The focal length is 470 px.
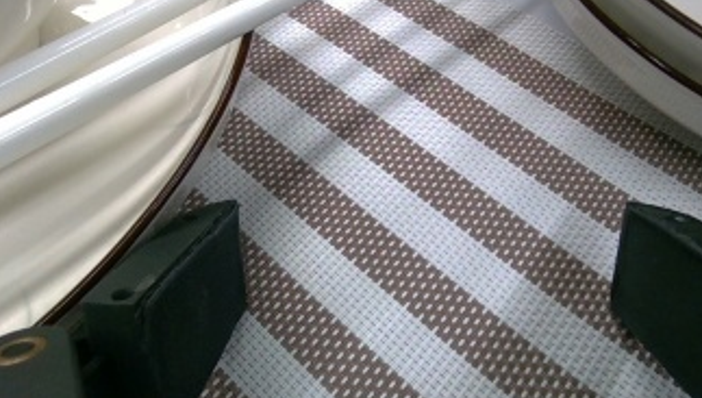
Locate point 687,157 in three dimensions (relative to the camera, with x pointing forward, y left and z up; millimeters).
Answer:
(111, -84, 10)

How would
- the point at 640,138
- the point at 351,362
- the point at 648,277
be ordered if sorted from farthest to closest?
the point at 640,138 → the point at 351,362 → the point at 648,277

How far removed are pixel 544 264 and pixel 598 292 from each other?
1.3 centimetres

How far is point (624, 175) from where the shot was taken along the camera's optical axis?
110 millimetres

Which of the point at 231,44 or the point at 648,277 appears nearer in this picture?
the point at 648,277

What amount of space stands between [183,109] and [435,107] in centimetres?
6.3

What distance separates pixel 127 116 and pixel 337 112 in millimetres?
52

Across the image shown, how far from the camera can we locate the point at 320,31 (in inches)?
5.53

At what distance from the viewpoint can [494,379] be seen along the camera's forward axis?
9.1cm

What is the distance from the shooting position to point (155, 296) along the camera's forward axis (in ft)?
0.201

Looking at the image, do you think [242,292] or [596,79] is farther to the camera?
[596,79]

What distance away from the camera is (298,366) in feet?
0.311

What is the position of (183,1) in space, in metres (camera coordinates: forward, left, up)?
(0.096, 0.033, 0.039)

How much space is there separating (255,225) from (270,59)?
0.171 feet

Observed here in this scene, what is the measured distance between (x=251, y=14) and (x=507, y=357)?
8.4cm

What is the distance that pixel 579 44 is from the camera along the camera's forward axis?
132 mm

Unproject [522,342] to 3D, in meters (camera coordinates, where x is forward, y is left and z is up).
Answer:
(0.094, -0.035, -0.029)

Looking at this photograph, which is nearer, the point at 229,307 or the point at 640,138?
the point at 229,307

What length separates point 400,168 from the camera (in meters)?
0.116

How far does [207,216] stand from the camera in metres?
0.082

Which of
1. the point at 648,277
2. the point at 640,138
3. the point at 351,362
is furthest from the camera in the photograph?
the point at 640,138

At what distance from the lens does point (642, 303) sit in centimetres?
7.6

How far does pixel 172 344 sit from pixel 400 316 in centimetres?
4.8
